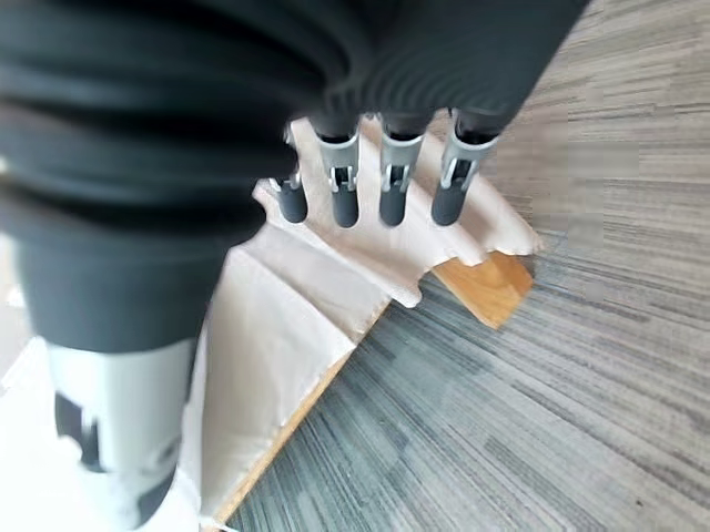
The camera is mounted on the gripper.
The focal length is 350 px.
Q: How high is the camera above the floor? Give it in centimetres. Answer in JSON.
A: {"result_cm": 62.7}
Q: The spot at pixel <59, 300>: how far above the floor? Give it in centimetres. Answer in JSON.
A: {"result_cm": 62.5}
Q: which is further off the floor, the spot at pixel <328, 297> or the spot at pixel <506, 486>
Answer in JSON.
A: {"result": "spot at pixel <328, 297>"}
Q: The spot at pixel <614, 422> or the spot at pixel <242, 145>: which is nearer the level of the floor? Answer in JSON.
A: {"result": "spot at pixel <614, 422>"}
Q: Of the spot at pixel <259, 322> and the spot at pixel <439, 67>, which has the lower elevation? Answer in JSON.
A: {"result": "spot at pixel <259, 322>"}
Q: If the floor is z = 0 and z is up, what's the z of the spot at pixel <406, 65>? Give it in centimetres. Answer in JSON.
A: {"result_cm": 60.2}
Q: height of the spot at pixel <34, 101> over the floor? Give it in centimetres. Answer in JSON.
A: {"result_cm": 64.0}
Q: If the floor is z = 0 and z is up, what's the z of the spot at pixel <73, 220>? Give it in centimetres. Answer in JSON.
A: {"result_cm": 62.9}
